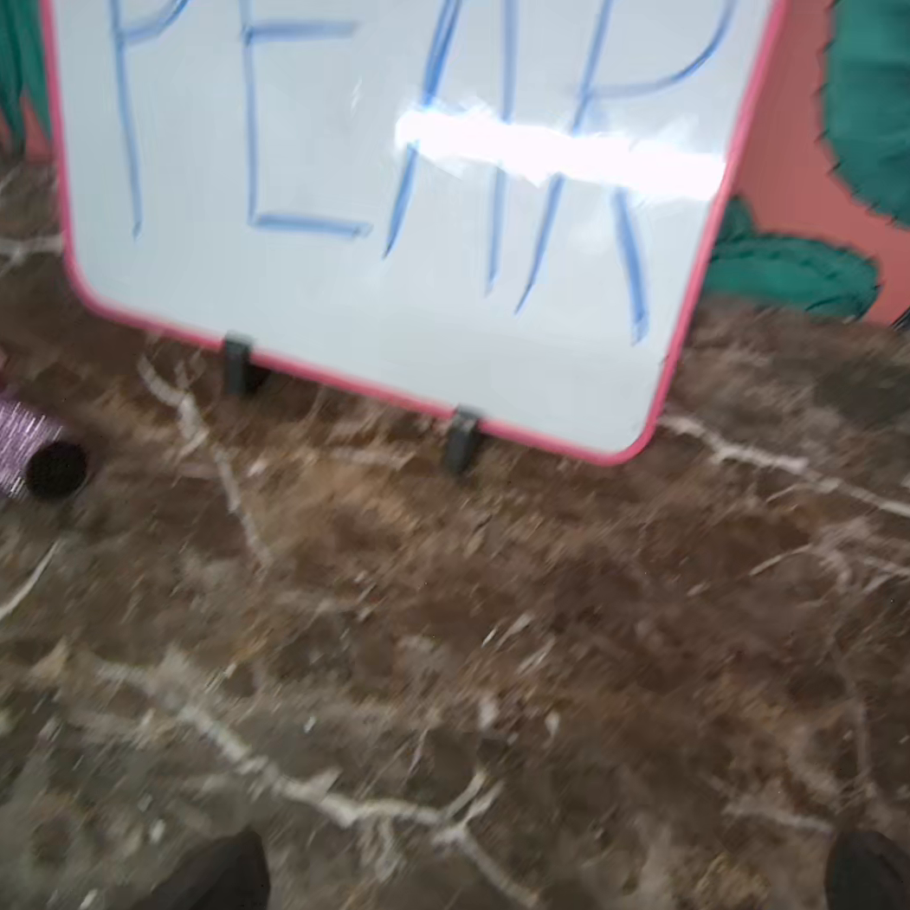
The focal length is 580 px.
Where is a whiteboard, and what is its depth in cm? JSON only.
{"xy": [416, 192], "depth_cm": 28.4}
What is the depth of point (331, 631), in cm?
28.2
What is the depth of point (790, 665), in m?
0.30
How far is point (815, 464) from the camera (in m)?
0.37
